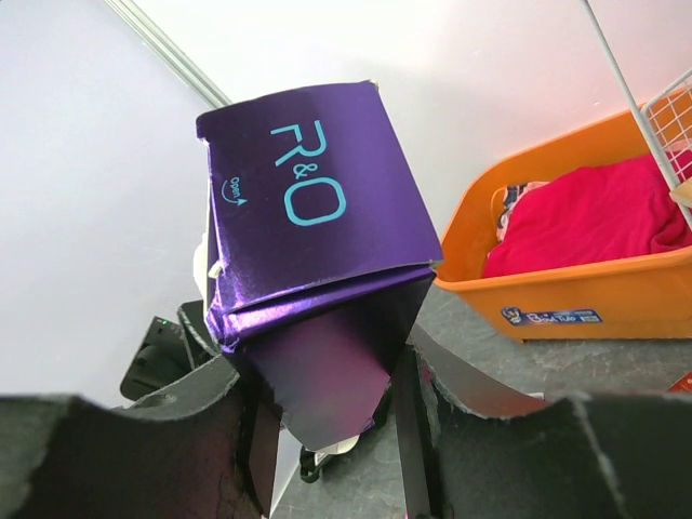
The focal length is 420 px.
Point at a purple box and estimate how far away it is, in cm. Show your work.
Location: (325, 245)
Edges: (219, 270), (440, 260)
Apparent span = sqrt((440 - 219)^2 + (270 - 260)^2) = 221 px
Real span ≈ 3.6 cm
Depth = focal length * real span / apparent span = 420 * 3.6 / 221 = 6.8 cm
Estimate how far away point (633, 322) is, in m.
0.46
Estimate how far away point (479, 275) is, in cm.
69.9
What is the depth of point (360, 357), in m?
0.09
